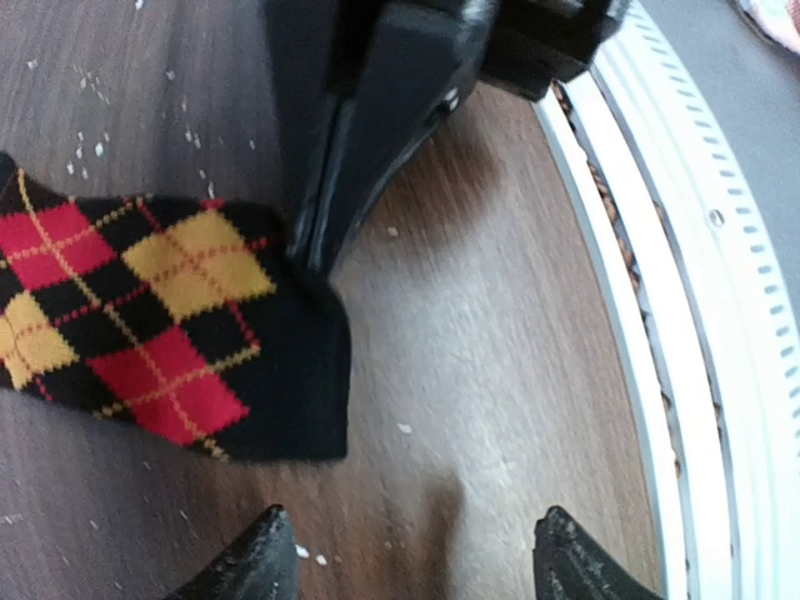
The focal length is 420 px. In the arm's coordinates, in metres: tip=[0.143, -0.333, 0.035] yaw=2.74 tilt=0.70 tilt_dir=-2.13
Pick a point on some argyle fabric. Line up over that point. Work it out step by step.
Argyle fabric: pixel (163, 315)
Where the gripper would land: (403, 508)
Error right in the picture ≈ -0.078 m
Error up in the picture ≈ 0.056 m
Picture right, in the arm's axes = (cos(yaw), sin(yaw)) = (cos(2.74), sin(2.74)) = (-0.920, 0.391)
Picture up, in the arm's axes = (-sin(yaw), cos(yaw)) = (-0.391, -0.920)
Move = error right × picture right + error up × picture up = -0.078 × (-0.920, 0.391) + 0.056 × (-0.391, -0.920) = (0.050, -0.082) m
Target = tip + move = (0.143, -0.333) + (0.050, -0.082) = (0.193, -0.415) m
Distance to move = √(0.050² + (-0.082)²) = 0.096 m
Lined up before moving (within 0.02 m)? 0.096 ≥ 0.02, so no
